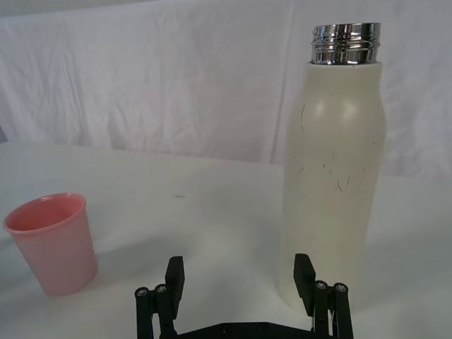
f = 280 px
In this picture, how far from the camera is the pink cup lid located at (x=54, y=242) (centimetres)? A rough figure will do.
24 cm
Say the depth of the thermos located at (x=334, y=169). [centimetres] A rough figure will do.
18 cm
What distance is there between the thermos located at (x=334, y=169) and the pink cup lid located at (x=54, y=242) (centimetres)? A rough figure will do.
24 cm
